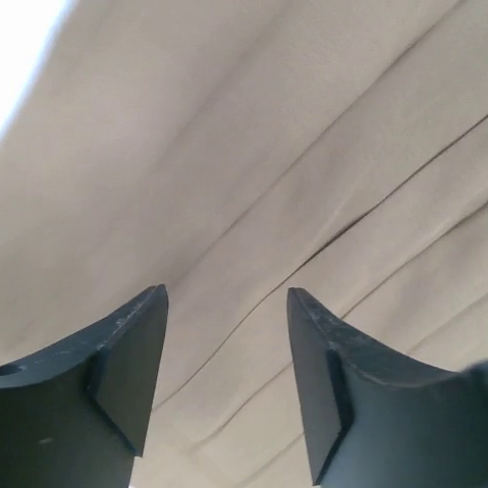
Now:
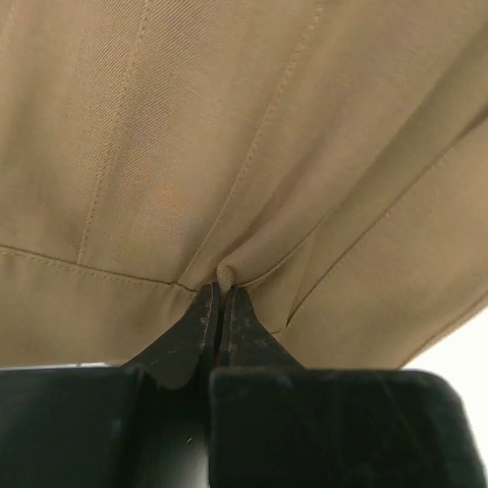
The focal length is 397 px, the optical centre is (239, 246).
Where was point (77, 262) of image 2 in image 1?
out of view
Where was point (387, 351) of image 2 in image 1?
out of view
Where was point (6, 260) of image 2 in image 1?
out of view
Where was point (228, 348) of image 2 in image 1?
on the gripper
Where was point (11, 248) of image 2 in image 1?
out of view
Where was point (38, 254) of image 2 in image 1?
out of view
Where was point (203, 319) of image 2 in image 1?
on the gripper
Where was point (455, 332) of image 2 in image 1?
out of view
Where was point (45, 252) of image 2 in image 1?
out of view
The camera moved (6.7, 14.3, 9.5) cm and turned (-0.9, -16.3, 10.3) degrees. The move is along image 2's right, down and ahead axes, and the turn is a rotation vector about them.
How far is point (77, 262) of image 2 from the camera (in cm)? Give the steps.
In image 1: out of view, so can't triangulate
Estimated depth: about 13.5 cm
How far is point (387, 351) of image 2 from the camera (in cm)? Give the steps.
In image 1: out of view, so can't triangulate
Estimated depth: about 14.8 cm
